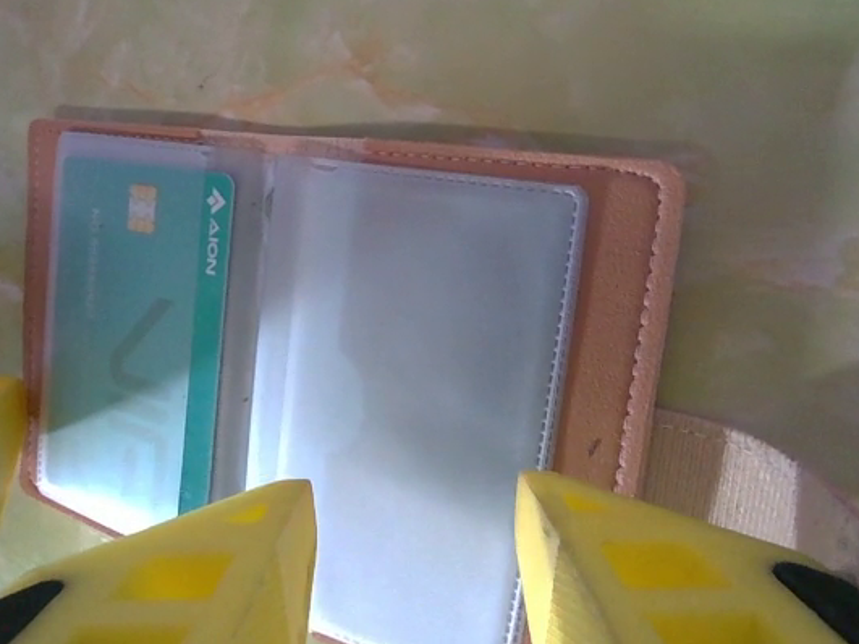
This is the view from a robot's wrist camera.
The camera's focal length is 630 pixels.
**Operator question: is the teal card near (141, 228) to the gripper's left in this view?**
yes

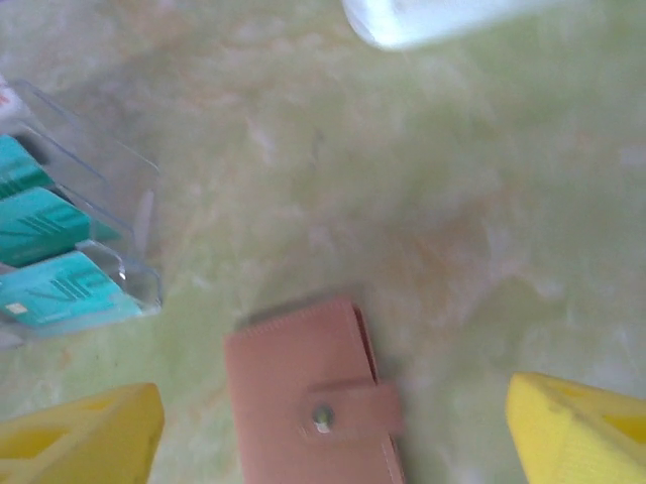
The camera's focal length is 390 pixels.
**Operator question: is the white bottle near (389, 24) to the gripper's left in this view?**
no

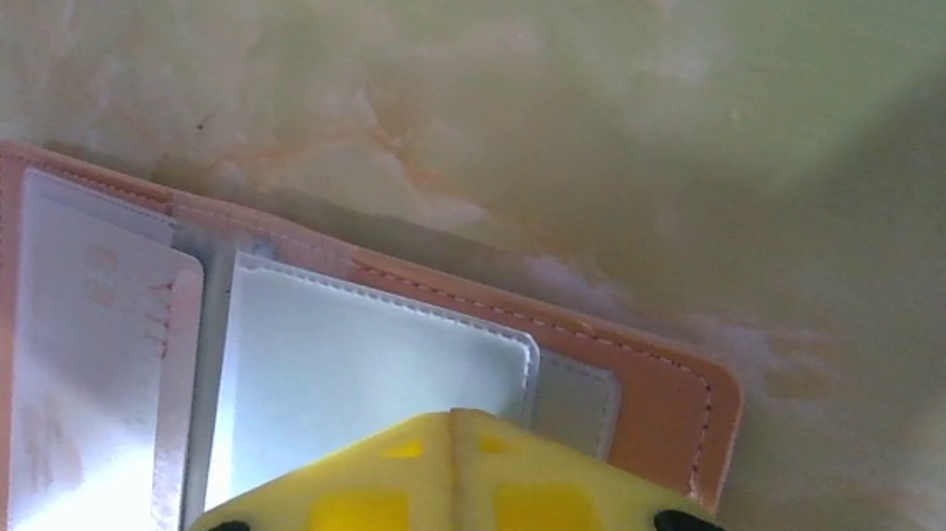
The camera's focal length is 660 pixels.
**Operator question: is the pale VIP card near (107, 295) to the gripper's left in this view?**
yes

